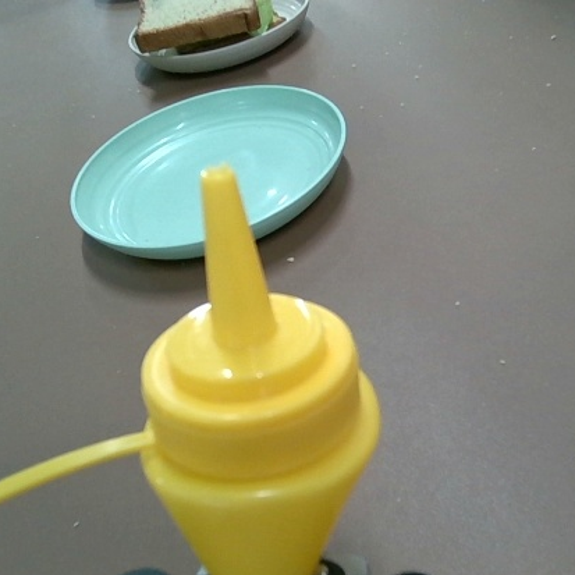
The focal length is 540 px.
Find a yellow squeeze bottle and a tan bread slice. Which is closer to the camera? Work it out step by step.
Yellow squeeze bottle: at (262, 403), depth ≈ 9.1 cm
Tan bread slice: at (169, 24), depth ≈ 48.8 cm
Compare the depths: 9.1 < 48.8
Closer: yellow squeeze bottle
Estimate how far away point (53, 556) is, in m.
0.228
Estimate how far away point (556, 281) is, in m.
0.279
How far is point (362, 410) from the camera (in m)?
0.105
